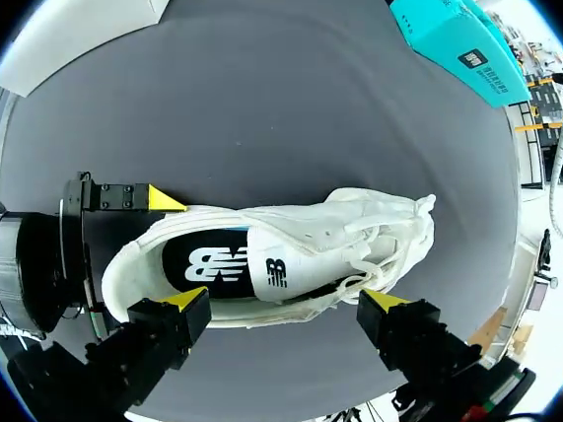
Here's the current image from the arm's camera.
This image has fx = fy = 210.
Where along the depth axis is the spot at 395,376, counting from the camera in inches? Return JSON. Answer: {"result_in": 10.4}
What's the depth to the spot at 442,225 in inches? Return JSON. Answer: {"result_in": 9.7}
how far apart the spot at 395,376 and the spot at 338,330
Give it in inches. Return JSON. Answer: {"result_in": 9.3}
Compare the depth of the spot at 394,157 and the spot at 118,154. Which is farther? Return JSON. Answer: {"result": "spot at 394,157"}
Which of the two, the spot at 240,148 or the spot at 338,330, is further from the camera? Return JSON. Answer: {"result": "spot at 338,330"}
